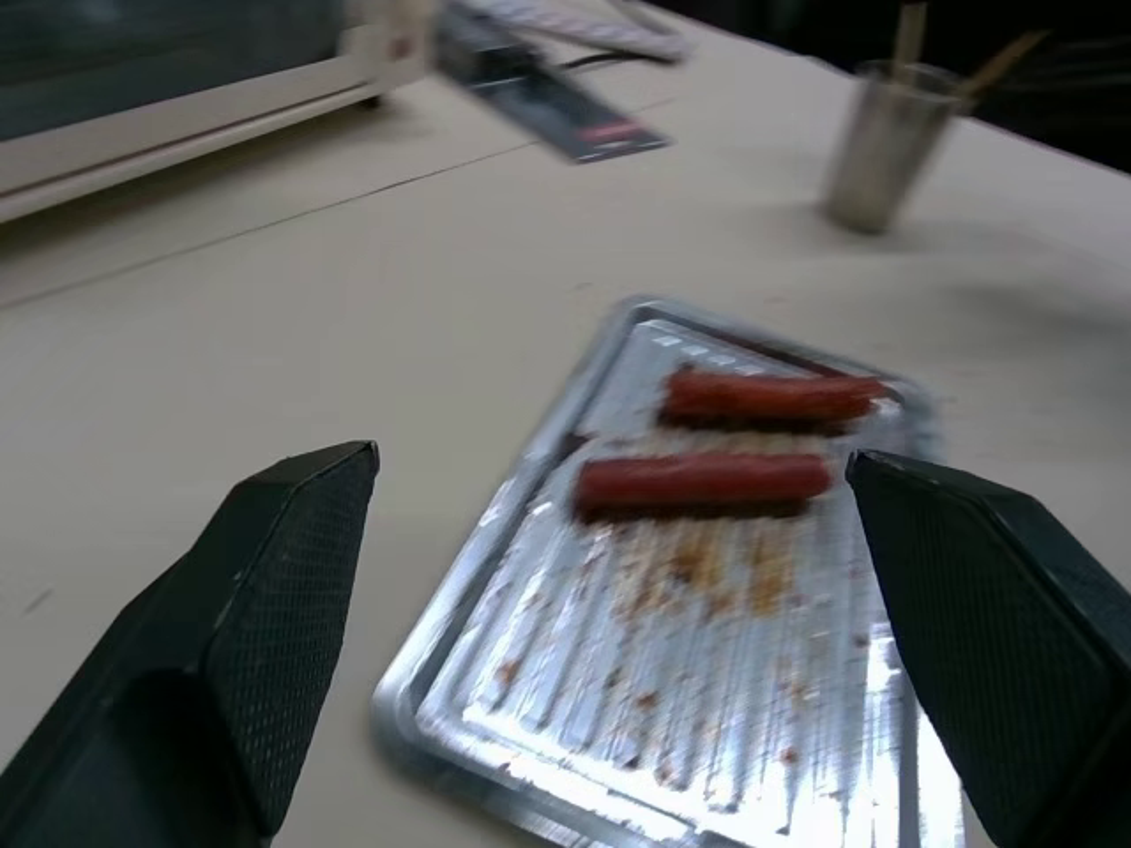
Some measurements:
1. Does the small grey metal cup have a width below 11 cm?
yep
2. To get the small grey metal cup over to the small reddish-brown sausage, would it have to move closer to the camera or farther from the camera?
closer
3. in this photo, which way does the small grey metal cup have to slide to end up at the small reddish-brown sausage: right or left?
left
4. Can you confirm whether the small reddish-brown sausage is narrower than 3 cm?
yep
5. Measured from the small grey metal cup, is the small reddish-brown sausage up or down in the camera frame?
down
